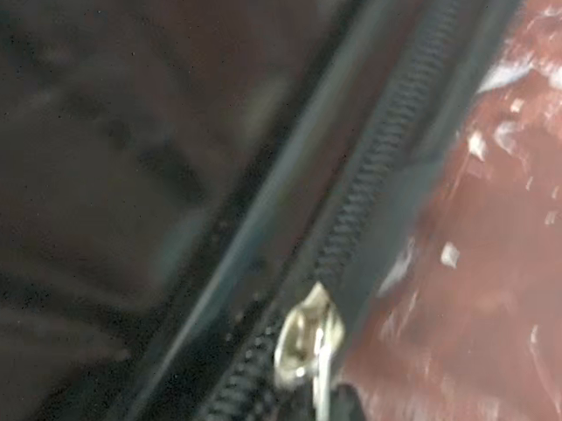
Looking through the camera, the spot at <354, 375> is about 20.6 centimetres away.
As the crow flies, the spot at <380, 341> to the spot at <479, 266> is 4.1 centimetres.
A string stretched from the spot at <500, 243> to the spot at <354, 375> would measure 6.5 centimetres.
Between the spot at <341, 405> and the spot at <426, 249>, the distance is 12.7 centimetres.
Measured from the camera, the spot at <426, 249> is 21.2 centimetres away.
